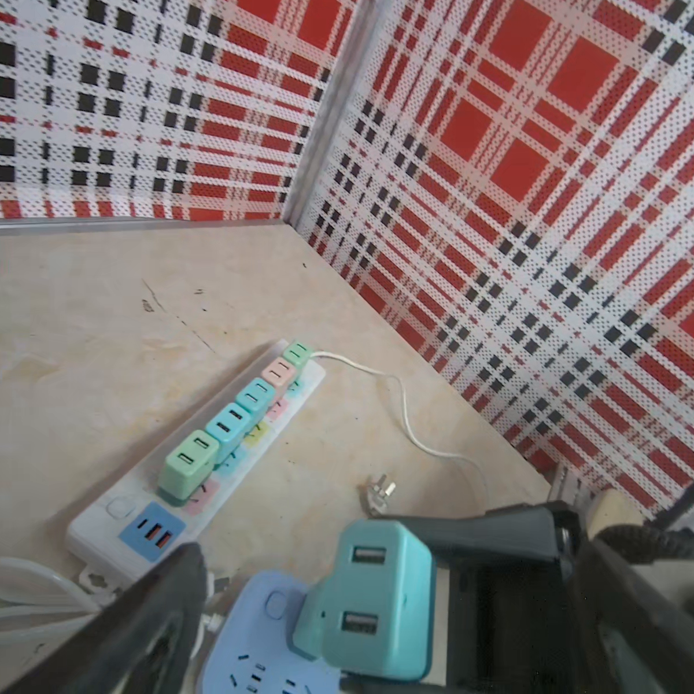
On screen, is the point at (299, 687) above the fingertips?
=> No.
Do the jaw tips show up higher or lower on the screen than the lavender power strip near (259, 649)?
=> The jaw tips are higher in the photo.
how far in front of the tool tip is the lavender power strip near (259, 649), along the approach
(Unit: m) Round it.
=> Close to 0.10 meters.
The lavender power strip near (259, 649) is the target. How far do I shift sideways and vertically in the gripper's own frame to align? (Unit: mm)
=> Move the gripper 95 millimeters left and 233 millimeters down.
